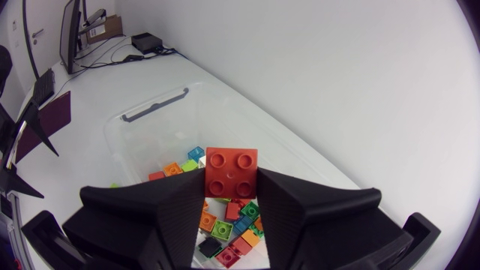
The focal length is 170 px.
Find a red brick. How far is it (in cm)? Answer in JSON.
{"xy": [230, 172], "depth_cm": 9.5}
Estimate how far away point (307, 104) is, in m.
0.431
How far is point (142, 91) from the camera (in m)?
0.525
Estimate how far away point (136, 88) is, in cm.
53.6
